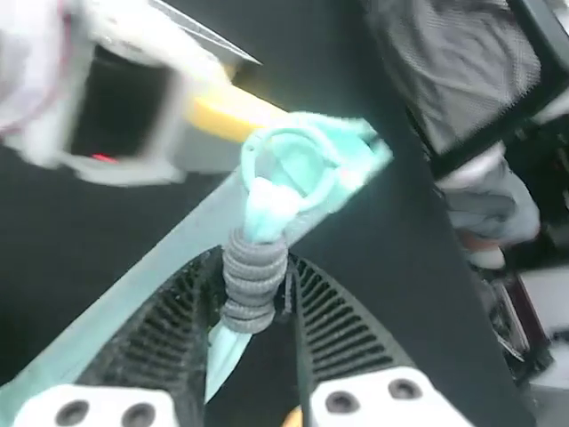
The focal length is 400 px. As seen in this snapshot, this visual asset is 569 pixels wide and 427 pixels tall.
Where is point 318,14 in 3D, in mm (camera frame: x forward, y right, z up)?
(510, 50, 242)

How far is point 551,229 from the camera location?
1957 millimetres

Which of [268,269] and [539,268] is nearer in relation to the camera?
[268,269]

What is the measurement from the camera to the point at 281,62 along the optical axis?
1.457 ft

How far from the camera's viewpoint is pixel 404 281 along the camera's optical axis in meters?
0.438

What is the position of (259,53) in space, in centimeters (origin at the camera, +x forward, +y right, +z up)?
(42.8, -2.1, 16.3)

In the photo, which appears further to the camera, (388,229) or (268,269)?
(388,229)

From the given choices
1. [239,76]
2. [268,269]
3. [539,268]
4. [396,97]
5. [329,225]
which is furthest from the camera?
[539,268]

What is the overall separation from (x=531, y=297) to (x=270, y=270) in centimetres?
233.6

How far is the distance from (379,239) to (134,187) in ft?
0.853

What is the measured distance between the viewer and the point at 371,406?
7.3 cm

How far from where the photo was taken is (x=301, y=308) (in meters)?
0.105

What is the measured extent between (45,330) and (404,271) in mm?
340

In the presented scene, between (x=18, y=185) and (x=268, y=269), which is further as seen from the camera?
(x=18, y=185)

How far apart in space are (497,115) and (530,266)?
1.810m

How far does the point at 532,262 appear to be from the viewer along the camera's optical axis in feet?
6.672

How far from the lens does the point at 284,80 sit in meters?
0.438

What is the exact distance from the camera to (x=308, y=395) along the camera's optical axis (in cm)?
7.8

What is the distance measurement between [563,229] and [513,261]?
0.942 ft

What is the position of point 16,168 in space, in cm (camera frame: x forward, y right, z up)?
(27.8, -18.0, 2.7)

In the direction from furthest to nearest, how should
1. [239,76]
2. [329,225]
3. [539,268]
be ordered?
1. [539,268]
2. [329,225]
3. [239,76]

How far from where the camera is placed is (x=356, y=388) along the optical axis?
76 millimetres

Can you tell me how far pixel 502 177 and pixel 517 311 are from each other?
133.3cm
